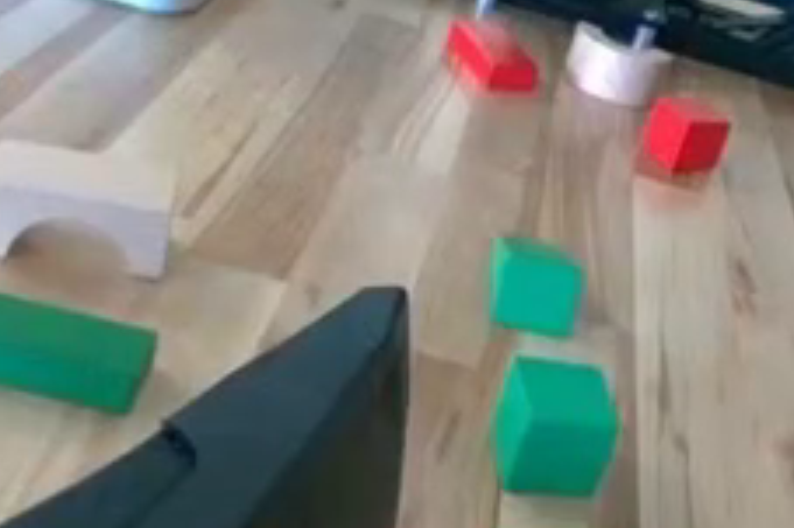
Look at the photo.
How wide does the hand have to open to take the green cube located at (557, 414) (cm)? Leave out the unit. 3.7
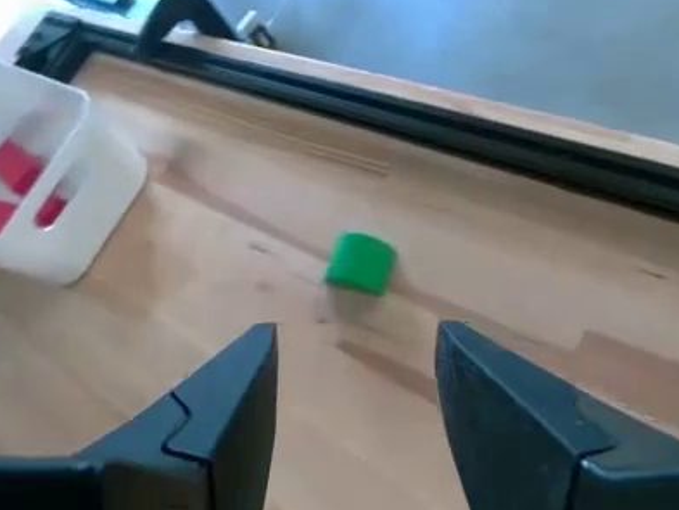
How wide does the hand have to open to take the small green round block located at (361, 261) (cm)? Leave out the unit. 3.6
